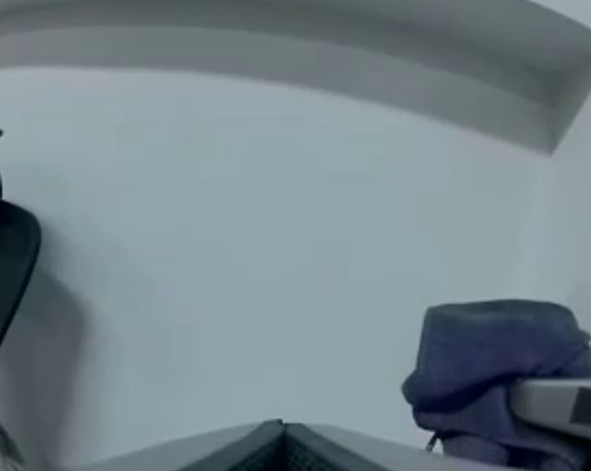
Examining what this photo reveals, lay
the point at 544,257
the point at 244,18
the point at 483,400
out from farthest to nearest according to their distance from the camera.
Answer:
the point at 244,18 > the point at 544,257 > the point at 483,400

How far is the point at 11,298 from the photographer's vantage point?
0.398 meters

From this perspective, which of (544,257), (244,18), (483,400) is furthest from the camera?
(244,18)

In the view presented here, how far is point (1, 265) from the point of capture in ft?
1.353

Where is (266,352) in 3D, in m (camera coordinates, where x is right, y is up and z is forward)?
(-0.051, -0.206, 0.549)

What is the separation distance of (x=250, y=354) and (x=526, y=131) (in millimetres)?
632

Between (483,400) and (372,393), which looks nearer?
(483,400)

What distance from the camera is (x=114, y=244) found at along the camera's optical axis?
0.573 metres

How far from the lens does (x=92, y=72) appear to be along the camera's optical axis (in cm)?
57.8

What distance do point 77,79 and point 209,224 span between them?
0.442 m

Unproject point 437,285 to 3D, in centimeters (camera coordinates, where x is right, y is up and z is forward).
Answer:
(23.9, -8.1, 52.3)

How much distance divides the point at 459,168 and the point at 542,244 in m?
0.199

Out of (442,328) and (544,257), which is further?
(544,257)

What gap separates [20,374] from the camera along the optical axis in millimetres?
595

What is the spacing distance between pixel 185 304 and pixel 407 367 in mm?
407

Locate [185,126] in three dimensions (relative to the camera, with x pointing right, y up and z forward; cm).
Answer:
(-19.5, 19.8, 56.1)

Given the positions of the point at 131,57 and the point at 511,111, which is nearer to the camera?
the point at 511,111

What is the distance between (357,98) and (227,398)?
0.583 meters

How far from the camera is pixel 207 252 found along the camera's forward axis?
55.8cm

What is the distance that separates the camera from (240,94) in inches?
21.80

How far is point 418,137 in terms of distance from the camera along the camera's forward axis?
20.79 inches

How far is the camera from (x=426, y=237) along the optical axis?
52.6 cm

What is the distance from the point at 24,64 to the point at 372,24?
773 mm
